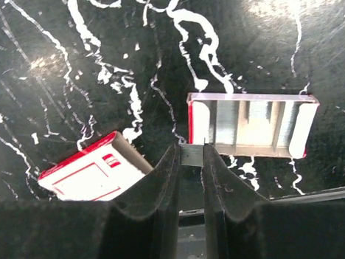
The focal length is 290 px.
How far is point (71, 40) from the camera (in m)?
0.150
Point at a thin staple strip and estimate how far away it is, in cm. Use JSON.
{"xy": [189, 156], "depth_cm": 15.2}
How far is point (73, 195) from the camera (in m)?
0.196
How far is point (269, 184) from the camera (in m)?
0.201
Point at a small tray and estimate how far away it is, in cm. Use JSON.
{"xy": [250, 125], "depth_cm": 17.2}
